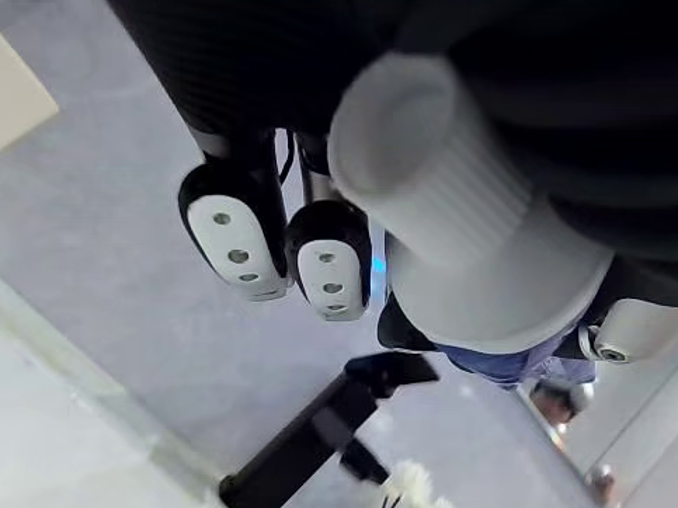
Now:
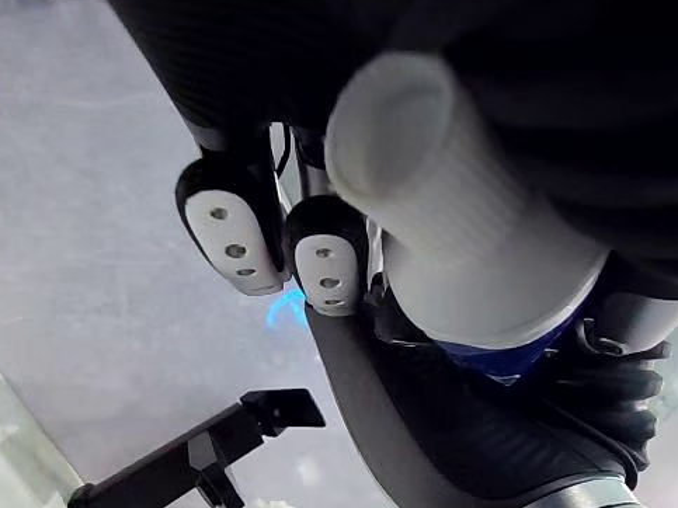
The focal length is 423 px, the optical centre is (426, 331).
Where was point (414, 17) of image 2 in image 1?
on the gripper
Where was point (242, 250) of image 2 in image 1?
on the gripper
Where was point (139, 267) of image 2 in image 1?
hidden
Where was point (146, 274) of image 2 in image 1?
hidden
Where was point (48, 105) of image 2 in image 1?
[91, 107]
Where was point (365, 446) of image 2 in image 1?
moved
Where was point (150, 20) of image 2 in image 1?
on the gripper
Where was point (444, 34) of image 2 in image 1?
on the gripper
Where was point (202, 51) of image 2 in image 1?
on the gripper
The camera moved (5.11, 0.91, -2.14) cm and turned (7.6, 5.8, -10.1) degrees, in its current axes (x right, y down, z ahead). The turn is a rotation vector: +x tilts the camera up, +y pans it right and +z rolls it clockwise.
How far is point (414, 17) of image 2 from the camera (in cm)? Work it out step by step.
Same point in image 1: it moves with the camera, so can't triangulate
Estimated depth ≈ 4.9 cm
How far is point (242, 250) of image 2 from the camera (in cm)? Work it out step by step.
Same point in image 1: it moves with the camera, so can't triangulate
Estimated depth ≈ 11.0 cm
